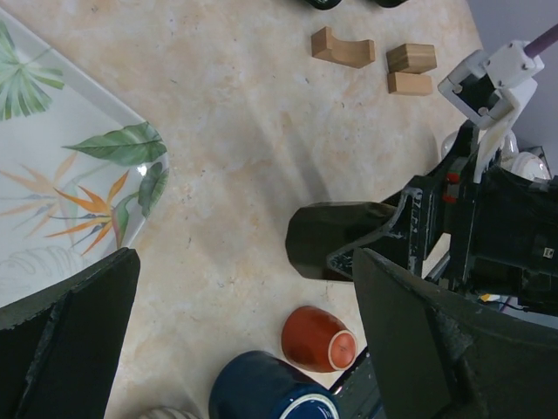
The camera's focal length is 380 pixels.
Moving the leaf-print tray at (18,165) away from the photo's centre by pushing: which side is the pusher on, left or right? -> right
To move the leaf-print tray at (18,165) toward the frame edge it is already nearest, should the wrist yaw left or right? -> right
